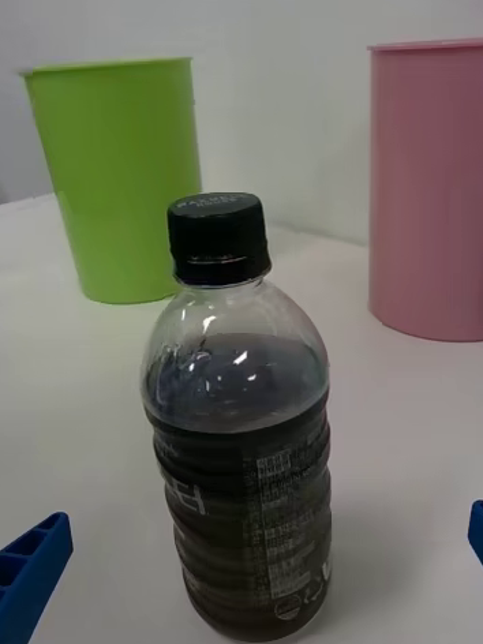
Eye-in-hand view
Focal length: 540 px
(1) Depth reading at the point at (150, 49)?
Solution: Around 84.1 centimeters.
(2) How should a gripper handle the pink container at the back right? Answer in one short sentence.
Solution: Pinch its rim gently and lift it straight up so it doesn't tip over.
(3) Does the point at (464, 536) or the PET bottle seen at (239, 435) sit farther from the camera?
Solution: The point at (464, 536).
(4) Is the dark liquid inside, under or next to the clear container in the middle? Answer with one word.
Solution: Inside
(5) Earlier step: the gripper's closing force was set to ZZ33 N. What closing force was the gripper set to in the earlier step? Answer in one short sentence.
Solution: The gripper's closing force was set to ZZ33 N.
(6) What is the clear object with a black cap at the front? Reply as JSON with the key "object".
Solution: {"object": "bottle"}
(7) Which is closer to where the photo was taken from, the point at (330, 564) or the point at (172, 223)?
Solution: The point at (172, 223).
